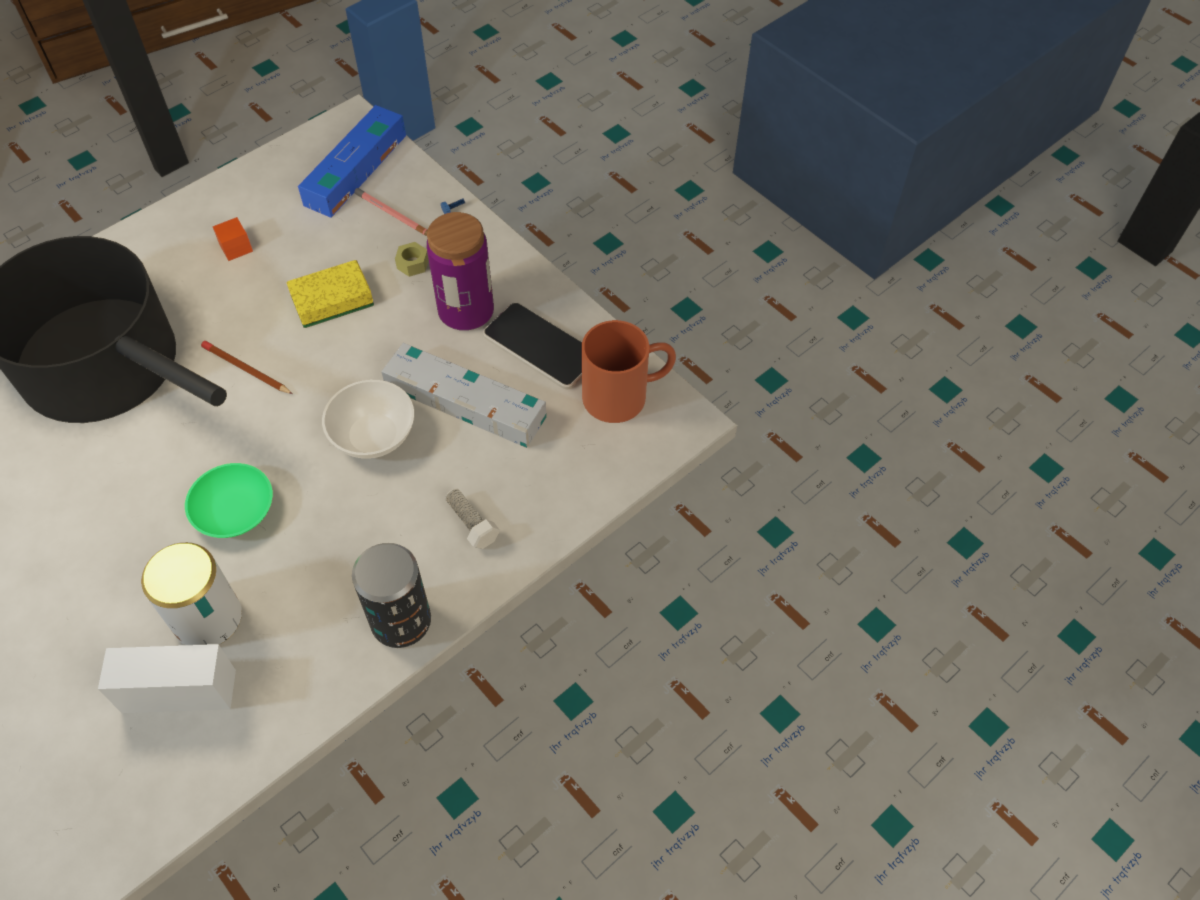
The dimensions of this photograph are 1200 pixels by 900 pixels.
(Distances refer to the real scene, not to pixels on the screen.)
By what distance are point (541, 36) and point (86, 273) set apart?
168.2cm

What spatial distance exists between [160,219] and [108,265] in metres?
0.161

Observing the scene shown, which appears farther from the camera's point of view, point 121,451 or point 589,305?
point 589,305

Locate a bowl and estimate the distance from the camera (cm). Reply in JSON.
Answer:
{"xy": [228, 500], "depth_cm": 131.7}

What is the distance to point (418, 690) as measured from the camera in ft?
6.259

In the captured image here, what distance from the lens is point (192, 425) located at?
1378 millimetres

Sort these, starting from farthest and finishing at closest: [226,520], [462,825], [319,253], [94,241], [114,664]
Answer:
1. [462,825]
2. [319,253]
3. [94,241]
4. [226,520]
5. [114,664]

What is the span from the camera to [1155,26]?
287.1 centimetres

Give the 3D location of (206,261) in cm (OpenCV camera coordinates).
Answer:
(-52.3, -25.0, 152.1)

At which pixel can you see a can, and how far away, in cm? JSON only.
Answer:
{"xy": [191, 594], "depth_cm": 113.6}

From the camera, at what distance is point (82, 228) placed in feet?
8.096

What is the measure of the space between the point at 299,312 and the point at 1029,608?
1.336 meters

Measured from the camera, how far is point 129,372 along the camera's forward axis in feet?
4.421

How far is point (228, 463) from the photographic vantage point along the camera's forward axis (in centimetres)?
132.0

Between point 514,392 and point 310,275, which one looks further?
point 310,275

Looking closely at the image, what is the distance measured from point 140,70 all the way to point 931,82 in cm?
158.0

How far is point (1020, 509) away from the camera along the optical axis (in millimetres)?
2107

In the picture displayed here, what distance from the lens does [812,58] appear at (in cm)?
221.6

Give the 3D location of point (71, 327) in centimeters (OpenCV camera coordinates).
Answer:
(-67.1, -15.5, 145.3)
